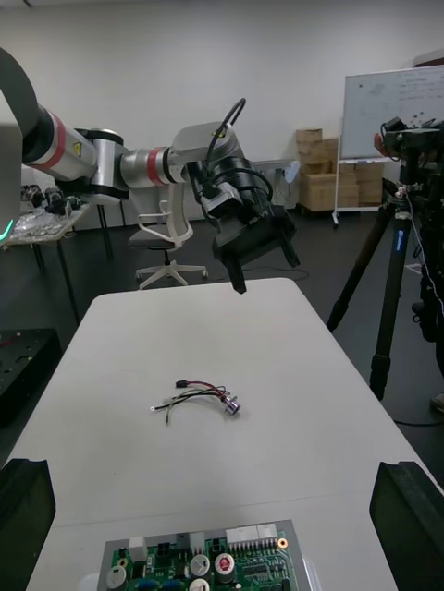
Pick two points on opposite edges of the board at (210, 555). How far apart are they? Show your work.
True size ≈ 19.1 cm
Endpoints: (104, 555), (300, 555)
Size in pixels = 300 − 104 = 196 px
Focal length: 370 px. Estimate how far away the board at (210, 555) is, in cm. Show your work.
Distance = focal length × true size ÷ size in pixels = 370 × 19.1 ÷ 196 = 36.1 cm
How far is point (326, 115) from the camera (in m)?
4.752
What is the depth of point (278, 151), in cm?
485.6
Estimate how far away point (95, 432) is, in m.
0.716
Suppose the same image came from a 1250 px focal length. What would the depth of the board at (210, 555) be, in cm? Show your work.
Distance = focal length × true size ÷ size in pixels = 1250 × 19.1 ÷ 196 = 121.8 cm
